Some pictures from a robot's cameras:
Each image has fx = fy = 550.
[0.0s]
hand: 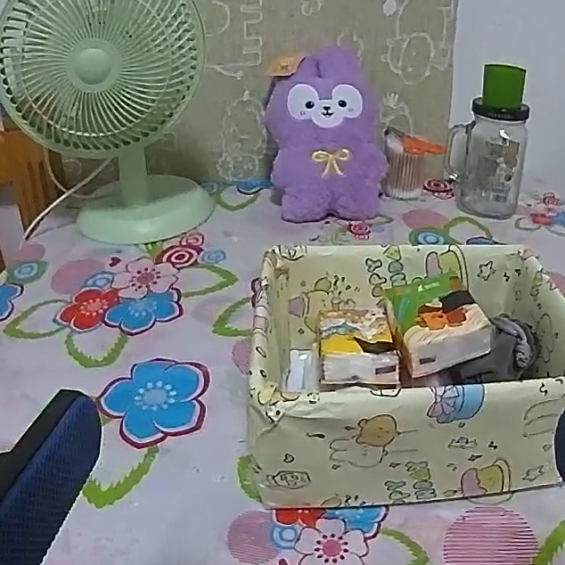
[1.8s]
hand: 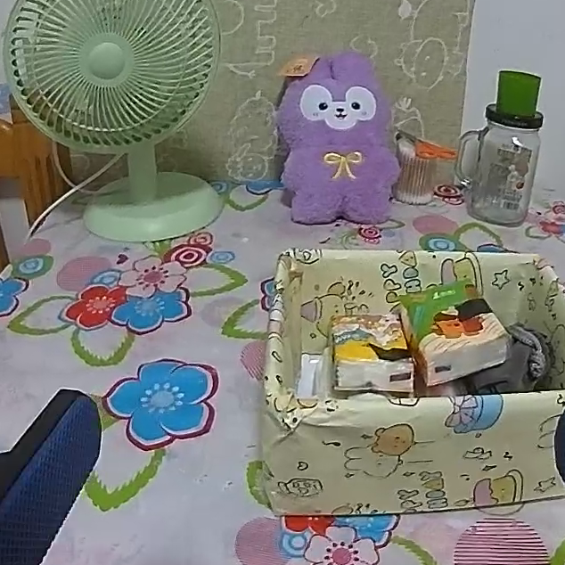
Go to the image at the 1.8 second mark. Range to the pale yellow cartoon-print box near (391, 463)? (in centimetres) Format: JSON {"estimate_cm": 26.2}
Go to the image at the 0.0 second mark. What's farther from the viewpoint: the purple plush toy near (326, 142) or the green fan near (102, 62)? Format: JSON {"estimate": "purple plush toy"}
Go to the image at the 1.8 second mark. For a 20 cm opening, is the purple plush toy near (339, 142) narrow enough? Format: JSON {"estimate": true}
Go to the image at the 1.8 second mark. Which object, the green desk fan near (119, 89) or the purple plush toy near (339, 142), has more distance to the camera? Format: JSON {"estimate": "purple plush toy"}
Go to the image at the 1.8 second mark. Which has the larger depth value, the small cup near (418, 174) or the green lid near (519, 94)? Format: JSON {"estimate": "small cup"}
